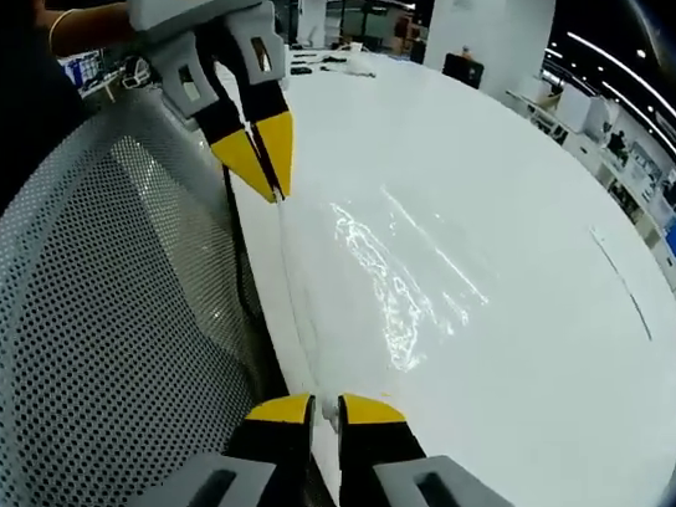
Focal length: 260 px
Roughly how far is the spot at (439, 431) from the spot at (541, 195) in the actual scene? Round it.
Answer: I'd say 45 cm.
Find the difference in distance from the camera, the spot at (507, 395) versus the spot at (232, 137). Round it.
Answer: Roughly 3 cm farther from the camera.
Using depth, how far is the spot at (232, 137) from the spot at (250, 56)? Round it.
Answer: They're about 5 cm apart.
How much distance separates the camera from the spot at (439, 431)? Round it.
Answer: The depth is 14 cm.
Can you tell how far the spot at (529, 193) is from the camera? Round it.
Answer: Roughly 36 cm.
From where this photo was taken, how far away is the spot at (546, 242)? Round it.
Answer: 28 cm, roughly.
Estimate depth: the spot at (250, 56). Round it.
Answer: Roughly 11 cm from the viewpoint.
In three-dimensional space, how far apart are the spot at (546, 242) and the spot at (529, 193)? Round it.
Answer: 13 cm or so.
